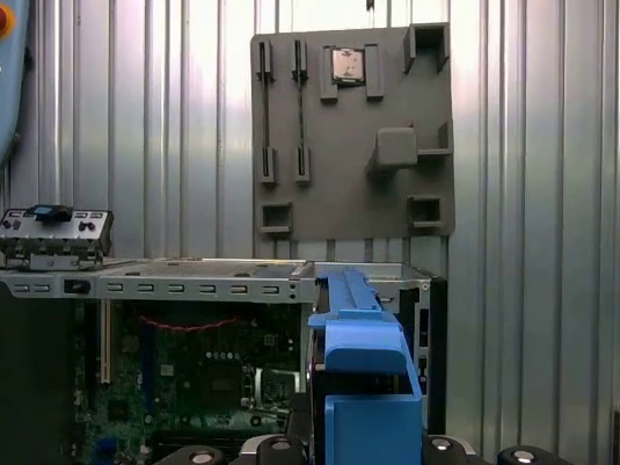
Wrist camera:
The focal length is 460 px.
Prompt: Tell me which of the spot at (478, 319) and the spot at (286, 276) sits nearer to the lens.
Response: spot at (286, 276)

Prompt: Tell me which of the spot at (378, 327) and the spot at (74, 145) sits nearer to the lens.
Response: spot at (378, 327)

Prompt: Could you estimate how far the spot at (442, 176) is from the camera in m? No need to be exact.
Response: 0.47

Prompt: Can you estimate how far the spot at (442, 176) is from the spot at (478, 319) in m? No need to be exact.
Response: 0.16

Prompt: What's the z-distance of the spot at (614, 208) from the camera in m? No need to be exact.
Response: 0.47

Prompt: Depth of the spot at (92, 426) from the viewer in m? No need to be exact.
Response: 0.49

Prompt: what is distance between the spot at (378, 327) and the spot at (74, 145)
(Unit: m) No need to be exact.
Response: 0.50

